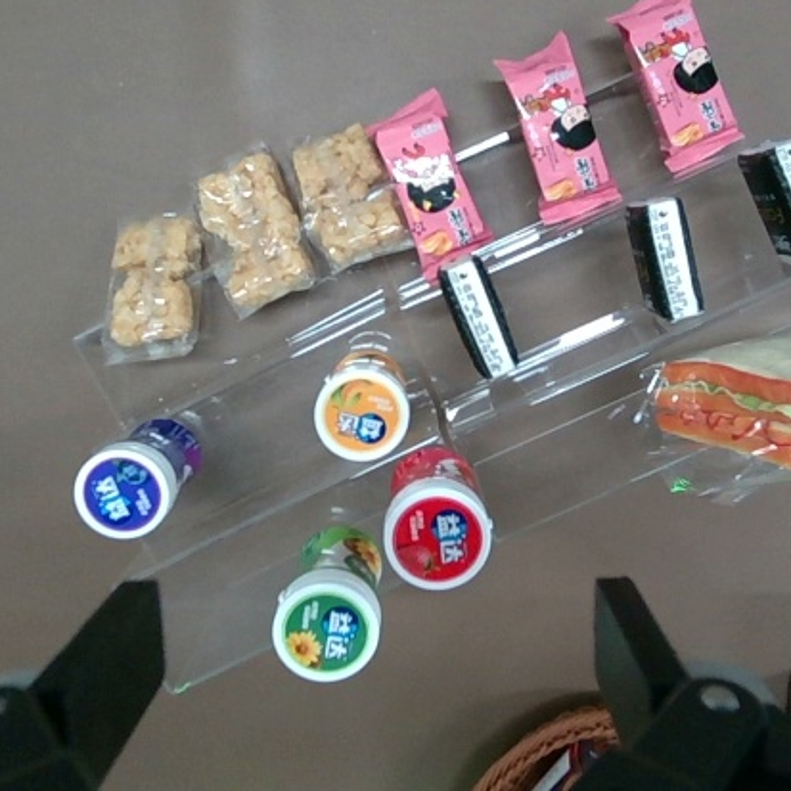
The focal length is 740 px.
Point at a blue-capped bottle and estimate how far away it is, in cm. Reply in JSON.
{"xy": [138, 477], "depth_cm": 42.6}
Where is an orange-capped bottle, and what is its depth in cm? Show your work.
Position in the image: (362, 406)
Edges: (362, 349), (362, 462)
Apparent span = 462 - 349 = 113 px
Actual span ≈ 6.8 cm
Depth = focal length × actual span / apparent span = 740 × 6.8 / 113 = 44.5 cm
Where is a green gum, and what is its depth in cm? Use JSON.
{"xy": [330, 604], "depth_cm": 37.5}
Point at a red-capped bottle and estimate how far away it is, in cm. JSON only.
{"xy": [437, 529], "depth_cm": 37.1}
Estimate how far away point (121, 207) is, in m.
0.575
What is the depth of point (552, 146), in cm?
51.3
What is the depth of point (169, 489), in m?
0.432
